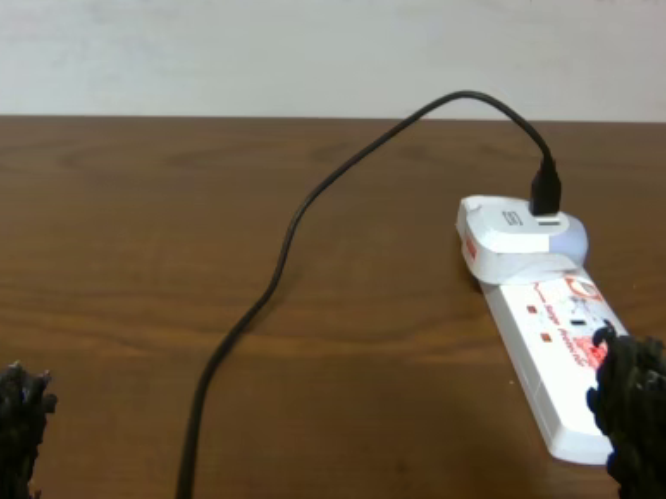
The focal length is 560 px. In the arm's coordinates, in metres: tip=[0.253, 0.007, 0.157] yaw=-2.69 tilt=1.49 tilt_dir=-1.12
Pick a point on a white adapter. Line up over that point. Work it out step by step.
White adapter: pixel (524, 250)
Spot straight below the gripper: below the picture
Gap right in the picture ≈ 0.130 m
Gap up in the picture ≈ 0.205 m
Picture right, in the arm's axes = (cos(yaw), sin(yaw)) = (cos(-2.69), sin(-2.69)) = (-0.900, -0.436)
Picture up, in the arm's axes = (-sin(yaw), cos(yaw)) = (0.436, -0.900)
Move = gap right × picture right + gap up × picture up = 0.130 × (-0.900, -0.436) + 0.205 × (0.436, -0.900) = (-0.028, -0.241) m
Target = tip + move = (0.253, 0.007) + (-0.028, -0.241) = (0.225, -0.234) m
Distance to move = √((-0.028)² + (-0.241)²) = 0.243 m
Lined up before moving (within 0.02 m)? 0.243 ≥ 0.02, so no
